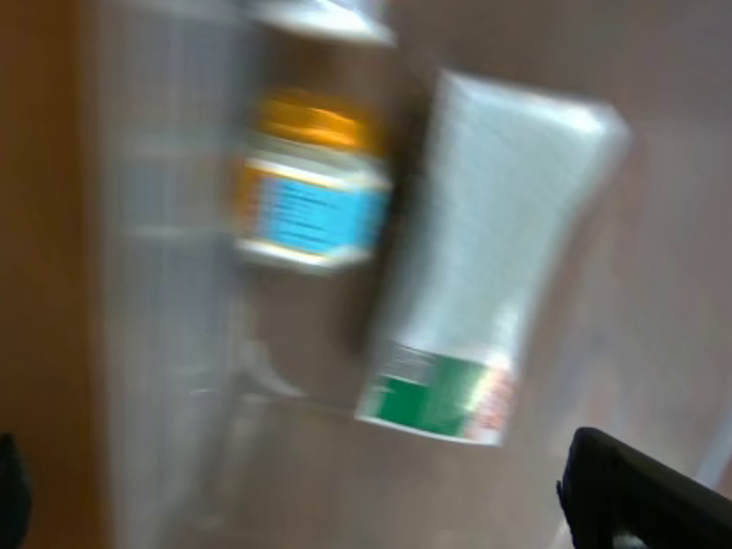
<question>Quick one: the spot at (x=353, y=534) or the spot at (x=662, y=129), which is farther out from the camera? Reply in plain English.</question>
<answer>Of the spot at (x=662, y=129) and the spot at (x=353, y=534), the camera is farther from the spot at (x=353, y=534).</answer>
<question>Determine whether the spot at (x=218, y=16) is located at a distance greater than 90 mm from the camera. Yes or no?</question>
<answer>yes</answer>
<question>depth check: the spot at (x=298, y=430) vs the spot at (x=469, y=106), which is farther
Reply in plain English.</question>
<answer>In this photo, of the spot at (x=298, y=430) and the spot at (x=469, y=106), the more distant one is the spot at (x=298, y=430).</answer>
